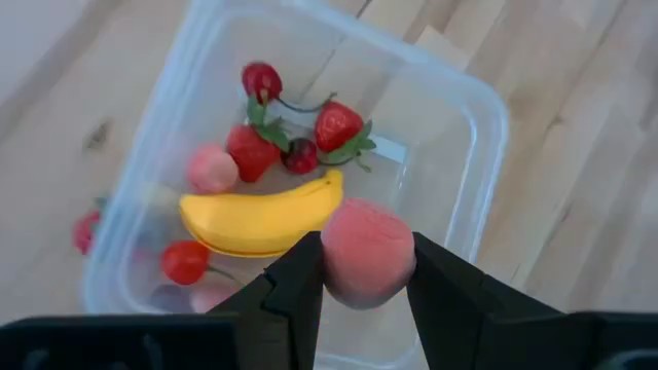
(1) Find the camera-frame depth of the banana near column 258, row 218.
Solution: Around 163 millimeters.
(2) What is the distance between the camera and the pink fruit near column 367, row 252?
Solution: Around 89 millimeters.
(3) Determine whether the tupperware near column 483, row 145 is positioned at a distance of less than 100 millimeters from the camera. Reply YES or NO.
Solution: NO.
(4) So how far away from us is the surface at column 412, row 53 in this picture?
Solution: Around 228 millimeters.
